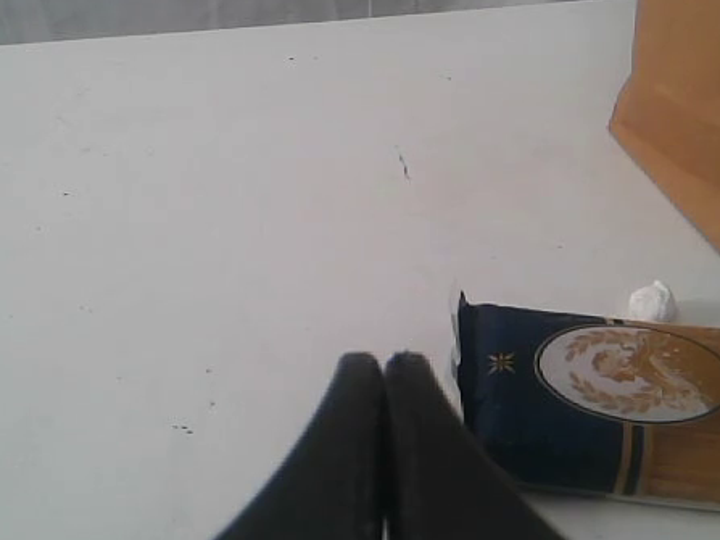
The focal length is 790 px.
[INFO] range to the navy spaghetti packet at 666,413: 295 mm.
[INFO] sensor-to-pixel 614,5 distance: 718 mm.
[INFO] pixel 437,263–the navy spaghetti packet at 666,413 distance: 153 mm.
